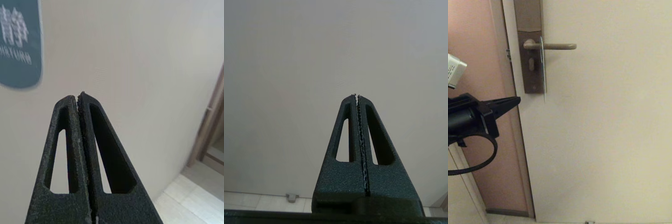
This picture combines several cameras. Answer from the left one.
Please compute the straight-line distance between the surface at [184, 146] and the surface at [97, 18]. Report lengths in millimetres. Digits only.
759
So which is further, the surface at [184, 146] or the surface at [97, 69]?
surface at [184, 146]
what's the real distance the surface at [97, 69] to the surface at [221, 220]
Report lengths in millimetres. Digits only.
858
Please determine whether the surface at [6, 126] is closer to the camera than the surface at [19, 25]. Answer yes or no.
No.
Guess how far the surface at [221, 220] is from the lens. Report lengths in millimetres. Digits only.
1112
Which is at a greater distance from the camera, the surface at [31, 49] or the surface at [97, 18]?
surface at [97, 18]
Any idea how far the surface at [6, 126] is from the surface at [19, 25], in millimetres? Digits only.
235
